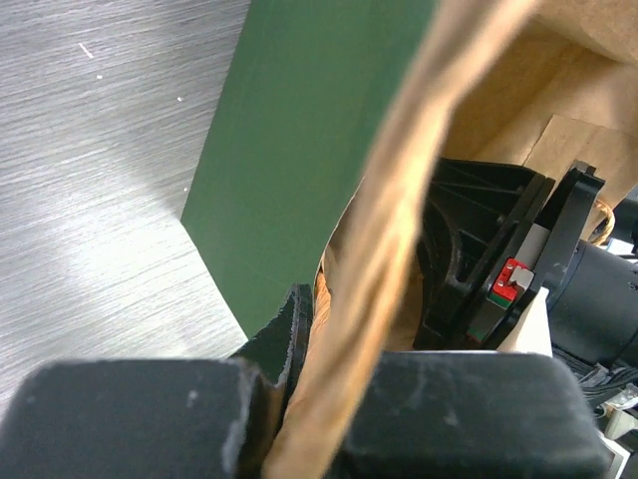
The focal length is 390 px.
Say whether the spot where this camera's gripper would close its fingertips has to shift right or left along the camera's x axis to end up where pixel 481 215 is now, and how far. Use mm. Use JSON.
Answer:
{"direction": "right", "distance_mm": 82}

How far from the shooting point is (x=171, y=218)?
1.108 ft

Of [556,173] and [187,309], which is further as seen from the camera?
[187,309]

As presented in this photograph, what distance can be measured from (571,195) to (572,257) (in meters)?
0.03

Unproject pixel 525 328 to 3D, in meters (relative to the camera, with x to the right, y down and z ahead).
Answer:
(0.071, 0.030, 0.134)

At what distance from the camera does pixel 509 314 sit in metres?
0.14

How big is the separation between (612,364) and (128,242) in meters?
0.33

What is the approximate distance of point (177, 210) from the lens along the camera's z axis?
0.34 metres

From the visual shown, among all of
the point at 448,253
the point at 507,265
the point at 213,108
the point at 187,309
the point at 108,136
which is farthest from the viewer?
the point at 187,309

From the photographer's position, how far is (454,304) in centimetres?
15.2

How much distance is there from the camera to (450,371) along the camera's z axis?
33 millimetres

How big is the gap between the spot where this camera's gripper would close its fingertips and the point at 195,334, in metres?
0.28

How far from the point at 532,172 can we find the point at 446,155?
64mm

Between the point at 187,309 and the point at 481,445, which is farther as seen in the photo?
the point at 187,309

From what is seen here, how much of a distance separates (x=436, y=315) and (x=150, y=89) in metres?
0.27

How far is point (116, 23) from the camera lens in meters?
0.27

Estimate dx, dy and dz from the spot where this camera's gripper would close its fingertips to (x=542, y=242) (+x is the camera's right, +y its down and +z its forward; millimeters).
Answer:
(91, -18, 4)

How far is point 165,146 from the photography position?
1.033ft

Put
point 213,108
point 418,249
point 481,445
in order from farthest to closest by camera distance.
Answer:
1. point 213,108
2. point 418,249
3. point 481,445

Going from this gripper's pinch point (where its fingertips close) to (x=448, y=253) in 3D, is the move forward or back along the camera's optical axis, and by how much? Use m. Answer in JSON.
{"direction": "forward", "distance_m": 0.019}

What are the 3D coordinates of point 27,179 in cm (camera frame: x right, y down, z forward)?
(-21.4, -4.6, 28.2)

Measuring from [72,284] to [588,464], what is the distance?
0.37 m

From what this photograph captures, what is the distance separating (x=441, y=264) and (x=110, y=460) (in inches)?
6.26

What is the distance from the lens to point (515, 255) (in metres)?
0.15

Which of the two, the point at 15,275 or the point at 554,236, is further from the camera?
the point at 15,275

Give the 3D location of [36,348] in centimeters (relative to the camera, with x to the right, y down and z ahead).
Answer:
(-24.1, 9.1, 32.8)

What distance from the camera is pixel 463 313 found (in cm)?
15.4
